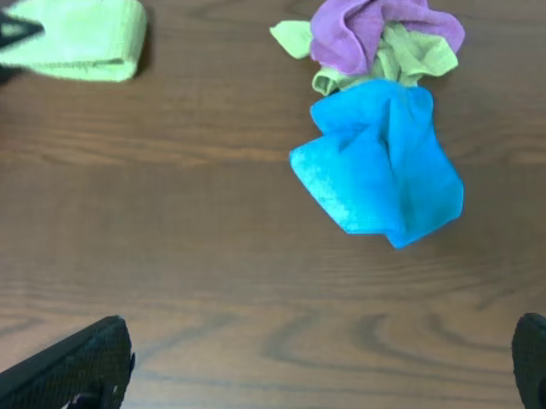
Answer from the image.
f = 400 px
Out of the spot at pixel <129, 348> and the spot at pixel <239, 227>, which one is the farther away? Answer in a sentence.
I'd go with the spot at pixel <239, 227>.
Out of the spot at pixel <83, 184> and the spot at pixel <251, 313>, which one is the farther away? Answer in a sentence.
I'd go with the spot at pixel <83, 184>.
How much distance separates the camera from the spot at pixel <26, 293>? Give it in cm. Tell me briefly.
44.3 centimeters.
